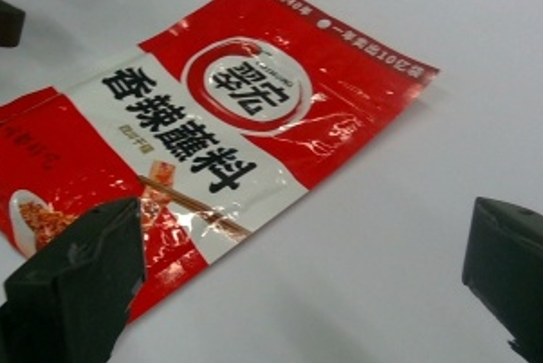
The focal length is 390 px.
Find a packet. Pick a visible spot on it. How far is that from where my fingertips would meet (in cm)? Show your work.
Where the fingertips would meet: at (300, 217), depth ≈ 11.2 cm
Packet: at (220, 118), depth ≈ 21.5 cm
Ahead = object depth - fingertip depth = 21.5 - 11.2 = 10.3 cm
Right of the fingertips ≈ -3.6 cm
Down from the fingertips ≈ -4.8 cm
Total distance = √(ahead² + right² + down²) = √(10.3² + (-3.6)² + (-4.8)²) = 11.9 cm
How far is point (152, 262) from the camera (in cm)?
16.4
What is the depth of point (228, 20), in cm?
26.0
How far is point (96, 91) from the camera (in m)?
0.218
